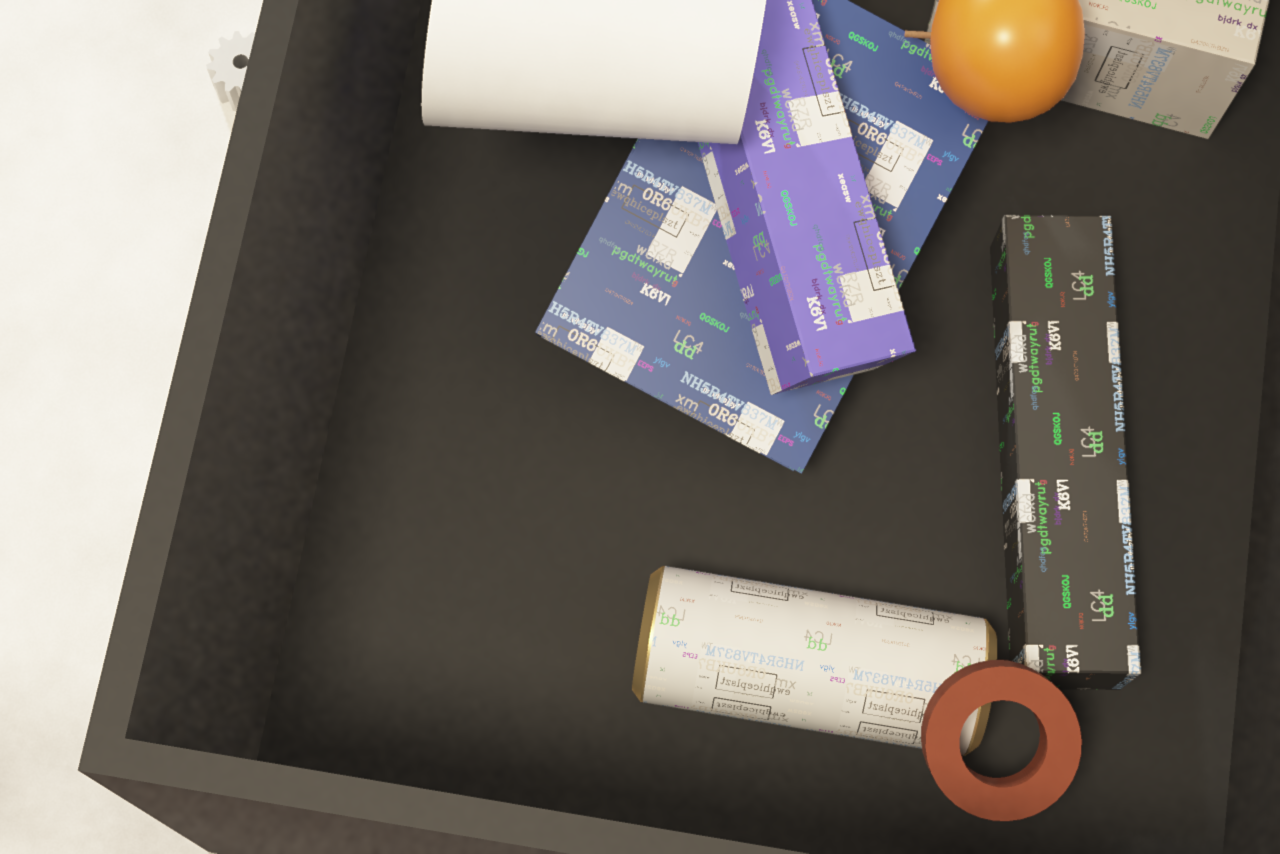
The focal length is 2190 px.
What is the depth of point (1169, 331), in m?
0.91
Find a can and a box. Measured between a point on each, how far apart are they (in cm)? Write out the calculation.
Can: pixel (802, 656), depth ≈ 81.8 cm
Box: pixel (1063, 452), depth ≈ 86.0 cm
Offset in the image plane ≈ 13.0 cm
Depth offset = 86.0 - 81.8 = 4.2 cm
Straight-line distance = √(offset in the image plane² + depth offset²) = √(13.0² + 4.2²) = 13.7 cm
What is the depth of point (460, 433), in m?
0.90
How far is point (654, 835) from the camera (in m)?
0.64
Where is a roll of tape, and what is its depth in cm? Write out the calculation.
Location: (1023, 785)
Edge pixels: (965, 667), (1037, 812)
Apparent span = √((1037 - 965)² + (812 - 667)²) = 162 px
Actual span ≈ 5.9 cm
Depth = focal length · actual span / apparent span = 2190 · 5.9 / 162 = 79.8 cm
